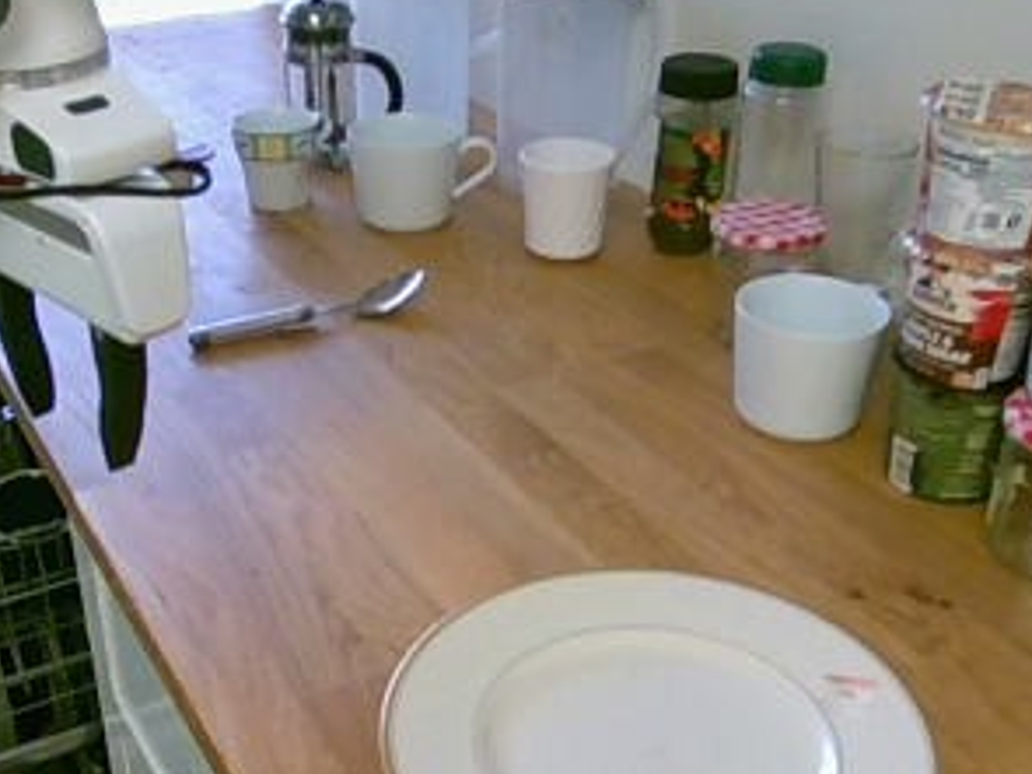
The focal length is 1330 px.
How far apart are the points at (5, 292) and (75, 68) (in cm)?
16.7
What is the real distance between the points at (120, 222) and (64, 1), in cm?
10.5
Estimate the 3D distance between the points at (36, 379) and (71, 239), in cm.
14.8
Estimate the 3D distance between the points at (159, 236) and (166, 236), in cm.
0.4
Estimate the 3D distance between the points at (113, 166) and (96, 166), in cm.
0.9
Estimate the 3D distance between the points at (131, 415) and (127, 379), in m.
0.024
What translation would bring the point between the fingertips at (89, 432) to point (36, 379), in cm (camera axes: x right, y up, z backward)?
-3.3, 3.1, -0.9
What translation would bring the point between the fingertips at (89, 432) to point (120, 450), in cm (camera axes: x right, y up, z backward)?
2.8, -1.2, 4.0
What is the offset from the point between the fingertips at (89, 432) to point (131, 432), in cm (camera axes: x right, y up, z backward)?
3.4, -0.2, 4.1
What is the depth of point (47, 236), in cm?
67.8
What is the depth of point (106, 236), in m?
0.625
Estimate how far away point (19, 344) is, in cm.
77.3
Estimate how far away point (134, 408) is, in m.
0.728
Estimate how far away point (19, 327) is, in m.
0.765
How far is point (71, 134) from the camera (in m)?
0.615
